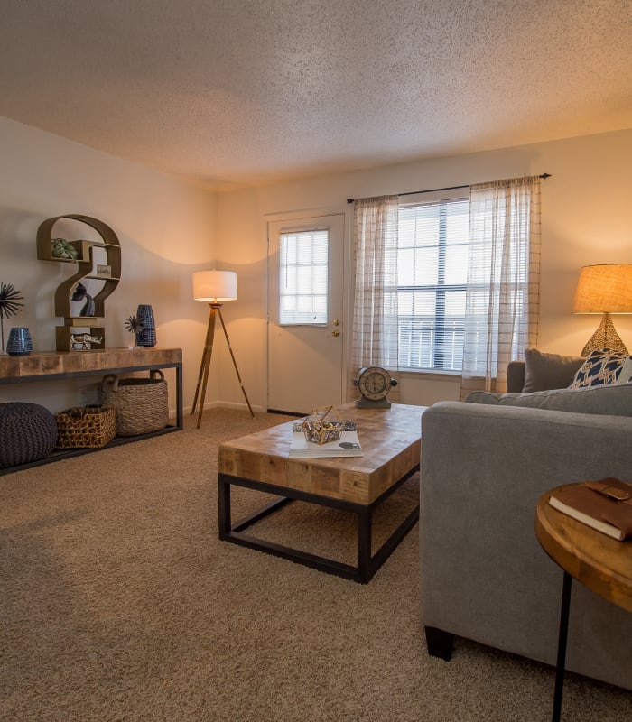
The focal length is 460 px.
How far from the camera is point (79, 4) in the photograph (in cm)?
212

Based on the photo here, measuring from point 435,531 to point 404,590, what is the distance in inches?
22.3

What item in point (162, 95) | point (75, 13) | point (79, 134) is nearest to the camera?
point (75, 13)

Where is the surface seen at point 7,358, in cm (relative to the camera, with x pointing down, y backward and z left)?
(-1, -301, 203)

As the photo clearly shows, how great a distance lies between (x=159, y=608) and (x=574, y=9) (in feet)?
10.2

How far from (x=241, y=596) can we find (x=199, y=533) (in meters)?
0.57

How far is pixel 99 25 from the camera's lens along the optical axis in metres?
2.28

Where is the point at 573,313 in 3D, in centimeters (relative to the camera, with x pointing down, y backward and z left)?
(-37, -351, -199)

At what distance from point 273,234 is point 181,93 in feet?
6.91

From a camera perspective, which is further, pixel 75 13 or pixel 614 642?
pixel 75 13

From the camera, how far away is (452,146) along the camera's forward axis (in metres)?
3.84

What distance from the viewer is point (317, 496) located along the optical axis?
6.12ft

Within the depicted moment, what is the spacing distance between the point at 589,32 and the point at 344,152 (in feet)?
6.84

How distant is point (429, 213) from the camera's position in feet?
13.7

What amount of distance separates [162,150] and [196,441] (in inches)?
100.0

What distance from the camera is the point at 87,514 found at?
2.40m

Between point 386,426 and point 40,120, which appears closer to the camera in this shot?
point 386,426

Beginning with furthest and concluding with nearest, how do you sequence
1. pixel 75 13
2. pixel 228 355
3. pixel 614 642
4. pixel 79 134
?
1. pixel 228 355
2. pixel 79 134
3. pixel 75 13
4. pixel 614 642

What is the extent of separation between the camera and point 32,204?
140 inches

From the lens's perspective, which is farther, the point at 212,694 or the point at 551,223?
the point at 551,223

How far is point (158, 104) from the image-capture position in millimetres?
3102

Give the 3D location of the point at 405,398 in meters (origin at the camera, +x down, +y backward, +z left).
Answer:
(0.36, -4.34, -0.86)

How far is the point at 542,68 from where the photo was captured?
8.54 feet
